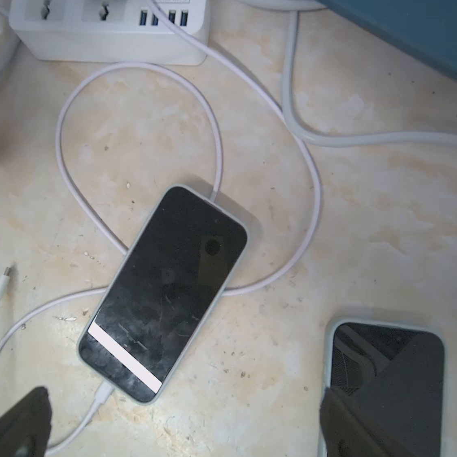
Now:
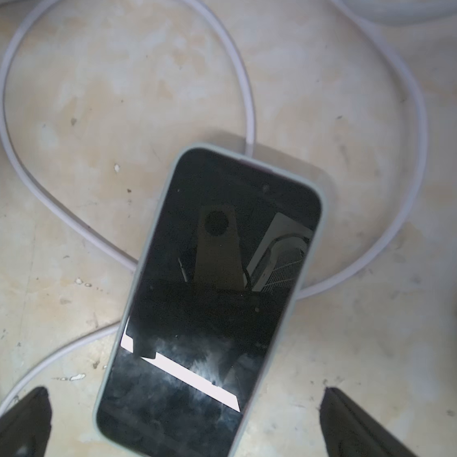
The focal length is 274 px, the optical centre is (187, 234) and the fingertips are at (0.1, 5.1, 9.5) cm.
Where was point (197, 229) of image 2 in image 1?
[170, 236]
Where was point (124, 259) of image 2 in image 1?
[120, 245]
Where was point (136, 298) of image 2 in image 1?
[122, 273]
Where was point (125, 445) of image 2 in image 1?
[94, 368]
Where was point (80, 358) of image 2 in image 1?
[75, 306]
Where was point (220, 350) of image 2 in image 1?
[169, 315]
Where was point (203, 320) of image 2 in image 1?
[162, 294]
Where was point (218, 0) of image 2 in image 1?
[214, 97]
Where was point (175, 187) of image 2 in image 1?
[161, 207]
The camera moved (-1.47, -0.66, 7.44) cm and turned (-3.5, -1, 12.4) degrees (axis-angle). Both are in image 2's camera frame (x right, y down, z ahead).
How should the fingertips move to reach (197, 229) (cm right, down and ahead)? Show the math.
Same point in image 1: (170, 236)
Lens distortion: small
With the camera's turn undone = (170, 236) rotated by (3.5, 1, -12.4) degrees = (174, 222)
Disparity in x = 174 - 197 = -23 px
Pixels from centre = 174 - 187 = -13 px
Depth = (focal length * move right - pixels from centre * move ahead) / disparity = (274 * (-1.47) - (-13) * 7.44) / (-23) = (-402.78 - (-96.72)) / (-23) = -306.06 / (-23) = 13.3 cm
Right of the camera = (x - centre x) * depth / focal length = (197 - 187) * 13.3 / 274 = 0.5 cm
Down from the camera = (y - centre y) * depth / focal length = (229 - 234) * 13.3 / 274 = -0.2 cm
Offset = (right, down, depth) - fingertips = (0.5, -0.2, 13.3) - (0.1, 5.1, 9.5) = (0.4, -5.3, 3.8) cm
Between the fingers? no
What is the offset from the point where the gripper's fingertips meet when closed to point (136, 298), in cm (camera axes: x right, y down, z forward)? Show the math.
Same point in image 1: (122, 273)
Lens distortion: small
With the camera's turn undone = (122, 273) rotated by (3.5, 1, -12.4) degrees = (135, 268)
Disparity in y = 268 - 298 = -30 px
Pixels from centre = 268 - 234 = 34 px
Depth = (focal length * move down - pixels from centre * move ahead) / disparity = (274 * (-0.66) - 34 * 7.44) / (-30) = (-180.84 - 252.96) / (-30) = -433.8 / (-30) = 14.5 cm
Right of the camera ≈ -2.7 cm
Down from the camera ≈ 3.2 cm
Offset = (right, down, depth) - fingertips = (-2.7, 3.2, 14.5) - (0.1, 5.1, 9.5) = (-2.8, -1.9, 5.0) cm
Between the fingers? no
